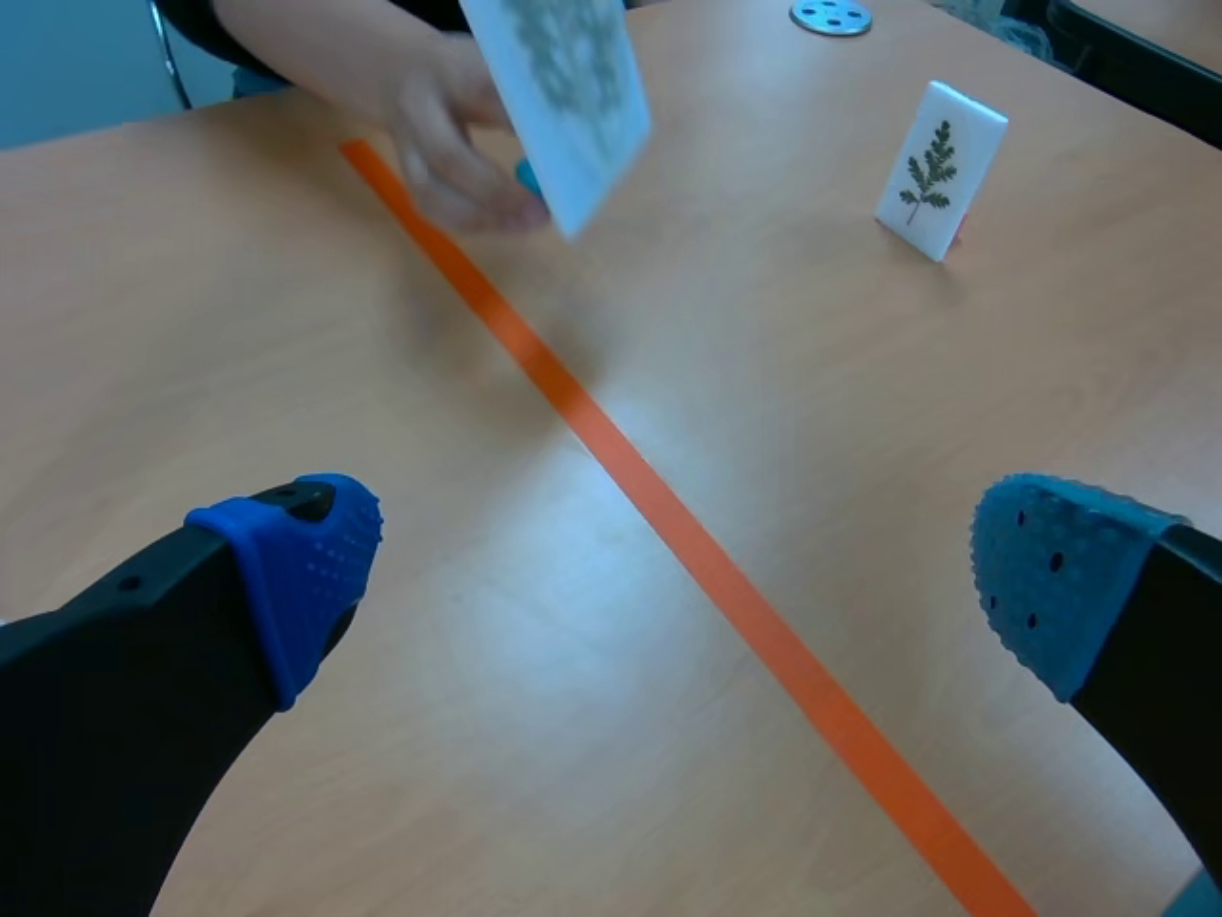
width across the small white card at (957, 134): 53mm
